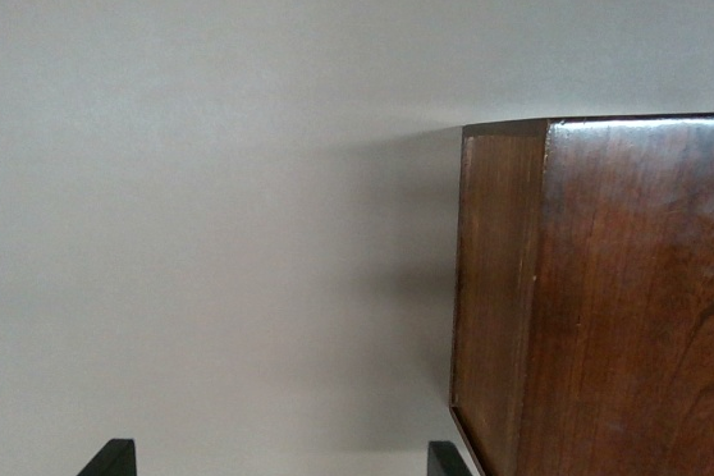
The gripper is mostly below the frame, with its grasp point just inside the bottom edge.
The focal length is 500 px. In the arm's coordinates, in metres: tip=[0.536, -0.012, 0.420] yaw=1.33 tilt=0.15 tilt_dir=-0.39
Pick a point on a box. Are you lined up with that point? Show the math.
Box: at (616, 312)
Where the gripper would land: (311, 247)
Error right in the image ≈ 0.236 m
Error up in the image ≈ -0.018 m
Image right, in the arm's axes = (cos(yaw), sin(yaw)) = (cos(1.33), sin(1.33)) = (0.238, 0.971)
Image up, in the arm's axes = (-sin(yaw), cos(yaw)) = (-0.971, 0.238)
Move = error right * image right + error up * image up = 0.236 * (0.238, 0.971) + (-0.018) * (-0.971, 0.238) = (0.074, 0.225) m
Target = tip + move = (0.536, -0.012) + (0.074, 0.225) = (0.610, 0.213) m
Distance to move = sqrt(0.074^2 + 0.225^2) = 0.237 m
Lined up (within 0.02 m)? 0.237 >= 0.02, so no
